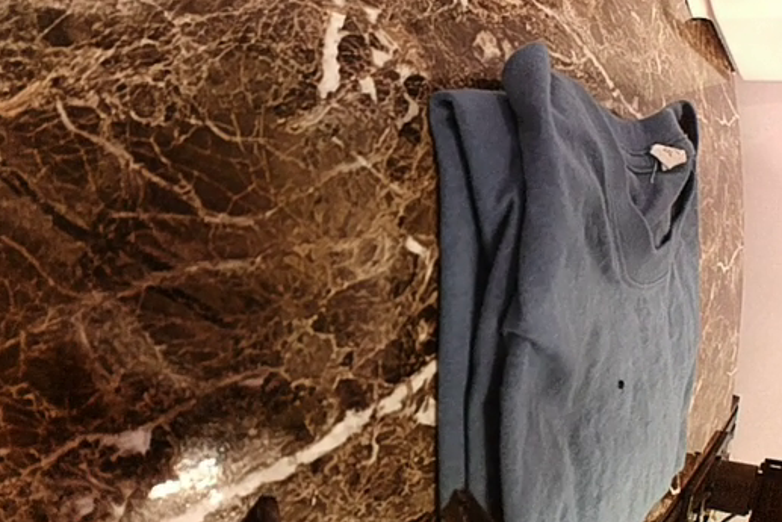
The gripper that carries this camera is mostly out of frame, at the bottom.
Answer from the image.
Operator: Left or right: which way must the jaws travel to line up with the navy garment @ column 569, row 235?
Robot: Right
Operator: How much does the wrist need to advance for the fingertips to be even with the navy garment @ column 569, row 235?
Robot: 2.9 in
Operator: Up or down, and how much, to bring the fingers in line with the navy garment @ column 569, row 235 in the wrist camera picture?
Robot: Up by 1.1 in
